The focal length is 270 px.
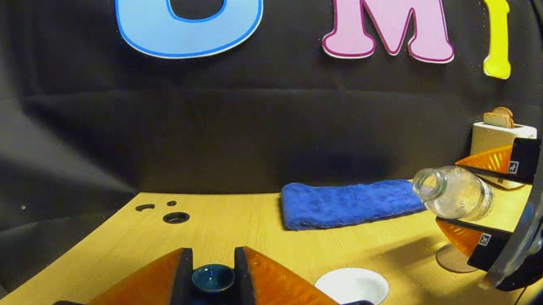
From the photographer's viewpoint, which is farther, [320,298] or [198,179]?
[198,179]

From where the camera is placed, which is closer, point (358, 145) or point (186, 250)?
point (186, 250)

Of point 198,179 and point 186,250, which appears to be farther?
point 198,179

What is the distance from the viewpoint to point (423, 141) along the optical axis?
56.8 centimetres

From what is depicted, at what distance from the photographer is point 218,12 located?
1.296ft

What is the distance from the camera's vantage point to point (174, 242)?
403 millimetres

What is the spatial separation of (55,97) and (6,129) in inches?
6.35

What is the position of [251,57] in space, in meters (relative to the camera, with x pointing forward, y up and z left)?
(0.447, 0.197, 0.030)

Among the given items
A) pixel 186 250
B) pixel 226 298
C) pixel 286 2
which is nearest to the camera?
pixel 226 298

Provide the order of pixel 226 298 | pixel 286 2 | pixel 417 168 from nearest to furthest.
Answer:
pixel 226 298 → pixel 286 2 → pixel 417 168

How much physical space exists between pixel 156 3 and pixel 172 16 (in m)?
0.045

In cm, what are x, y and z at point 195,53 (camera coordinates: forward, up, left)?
(41.4, 20.0, 12.9)

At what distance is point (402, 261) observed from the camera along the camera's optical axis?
1.062 ft

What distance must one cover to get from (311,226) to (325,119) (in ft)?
0.780

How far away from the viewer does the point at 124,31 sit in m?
0.372

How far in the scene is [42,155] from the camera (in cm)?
44.0

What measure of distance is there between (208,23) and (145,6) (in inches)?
5.02

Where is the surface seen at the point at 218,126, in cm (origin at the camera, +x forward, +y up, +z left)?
(50.9, 5.9, 10.6)

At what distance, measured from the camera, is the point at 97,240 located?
1.184ft

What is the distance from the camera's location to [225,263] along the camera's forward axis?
352 millimetres

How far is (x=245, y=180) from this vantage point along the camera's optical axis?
59.1 centimetres

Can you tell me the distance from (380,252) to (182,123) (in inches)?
17.94

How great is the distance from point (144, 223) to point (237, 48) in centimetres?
43.1
